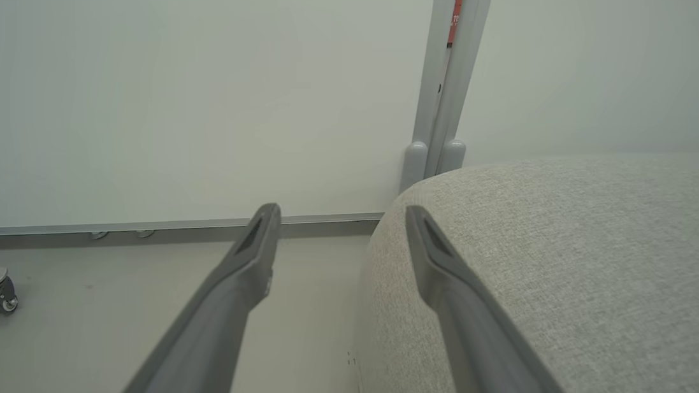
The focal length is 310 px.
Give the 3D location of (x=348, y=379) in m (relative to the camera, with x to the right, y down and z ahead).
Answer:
(0.000, 0.276, 0.451)

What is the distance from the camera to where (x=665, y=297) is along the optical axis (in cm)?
15.5

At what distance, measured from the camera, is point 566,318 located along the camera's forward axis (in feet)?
0.509

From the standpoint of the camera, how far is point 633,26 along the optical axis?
470 mm

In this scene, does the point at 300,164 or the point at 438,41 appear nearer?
the point at 438,41

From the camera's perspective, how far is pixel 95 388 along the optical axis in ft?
1.357

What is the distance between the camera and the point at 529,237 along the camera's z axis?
20.2 centimetres

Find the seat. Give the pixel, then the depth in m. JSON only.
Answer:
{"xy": [592, 266], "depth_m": 0.176}

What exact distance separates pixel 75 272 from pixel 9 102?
338mm

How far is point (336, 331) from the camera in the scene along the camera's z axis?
0.514 metres

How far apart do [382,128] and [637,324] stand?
439 millimetres

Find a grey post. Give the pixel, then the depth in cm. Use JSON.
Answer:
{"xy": [446, 87], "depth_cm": 51.1}

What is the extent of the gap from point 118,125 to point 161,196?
14.2cm

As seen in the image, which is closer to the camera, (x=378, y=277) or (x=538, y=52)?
(x=378, y=277)

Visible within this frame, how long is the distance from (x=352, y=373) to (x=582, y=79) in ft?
1.947

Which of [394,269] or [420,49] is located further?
[420,49]

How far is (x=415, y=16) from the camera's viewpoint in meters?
0.450

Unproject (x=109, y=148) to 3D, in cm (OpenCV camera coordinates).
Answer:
(-40.7, -8.2, 50.1)

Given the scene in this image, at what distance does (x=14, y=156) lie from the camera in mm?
484
